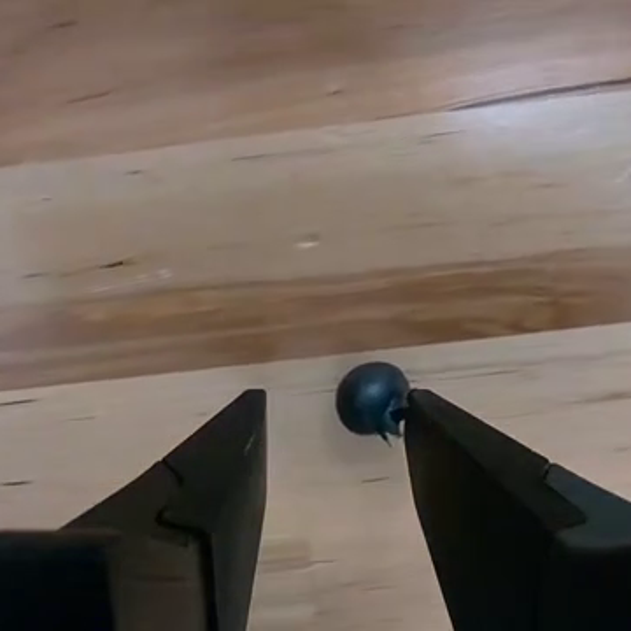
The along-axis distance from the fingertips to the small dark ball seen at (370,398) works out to 0.5 centimetres.
